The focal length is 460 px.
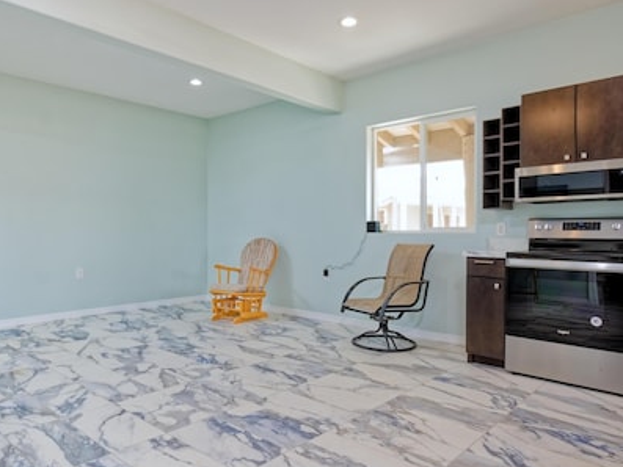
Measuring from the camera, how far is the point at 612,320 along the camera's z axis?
10.8ft

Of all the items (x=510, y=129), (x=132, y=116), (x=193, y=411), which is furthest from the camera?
(x=132, y=116)

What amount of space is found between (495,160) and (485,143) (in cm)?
17

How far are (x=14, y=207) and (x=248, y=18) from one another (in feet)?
10.8

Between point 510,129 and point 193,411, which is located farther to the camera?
point 510,129

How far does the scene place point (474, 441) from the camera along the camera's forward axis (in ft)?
8.25

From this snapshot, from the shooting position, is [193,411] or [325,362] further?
[325,362]

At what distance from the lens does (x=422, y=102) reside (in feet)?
15.4

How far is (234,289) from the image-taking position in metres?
5.37

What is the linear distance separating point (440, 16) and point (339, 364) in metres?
2.89

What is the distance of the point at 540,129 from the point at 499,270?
1.13m

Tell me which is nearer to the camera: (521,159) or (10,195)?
(521,159)

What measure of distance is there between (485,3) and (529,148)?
115 cm

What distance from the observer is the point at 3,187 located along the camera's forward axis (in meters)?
4.69

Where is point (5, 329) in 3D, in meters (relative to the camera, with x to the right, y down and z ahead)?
(-3.18, 1.00, 4.61)

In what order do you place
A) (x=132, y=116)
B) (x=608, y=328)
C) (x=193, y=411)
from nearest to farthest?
(x=193, y=411)
(x=608, y=328)
(x=132, y=116)

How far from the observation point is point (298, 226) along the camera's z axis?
575 cm

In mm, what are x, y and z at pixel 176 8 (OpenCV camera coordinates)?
(-1059, -1759, 3457)

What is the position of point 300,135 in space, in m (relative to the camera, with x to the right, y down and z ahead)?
(-0.15, -1.22, 5.71)

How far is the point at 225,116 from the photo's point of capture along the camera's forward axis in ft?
21.7

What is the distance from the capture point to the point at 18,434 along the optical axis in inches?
93.4

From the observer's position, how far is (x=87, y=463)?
213 cm

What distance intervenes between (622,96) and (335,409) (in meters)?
2.88
